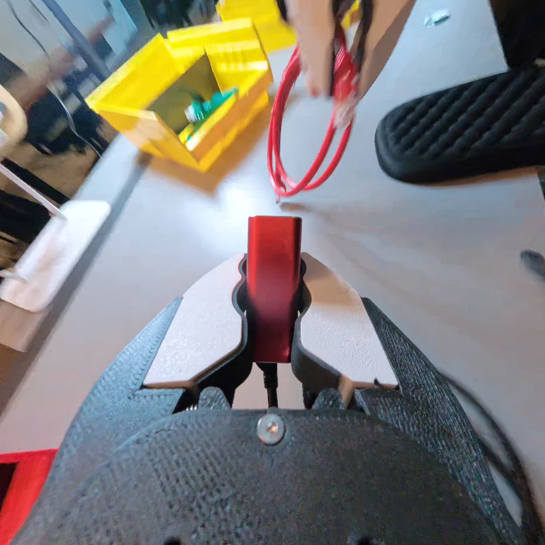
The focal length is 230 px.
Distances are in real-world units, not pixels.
The spot at 29,112 lies at a distance from the spot at 79,19 of about 403 centimetres.
The spot at 328,67 lies at a distance from the spot at 265,40 of about 61 centimetres.
The spot at 452,348 lies at a distance from the spot at 393,13 of about 21 centimetres.
Depth comparison of the spot at 393,13 and the spot at 452,348: the farther is the spot at 452,348.
The camera is separated from the spot at 79,19 by 371 centimetres.
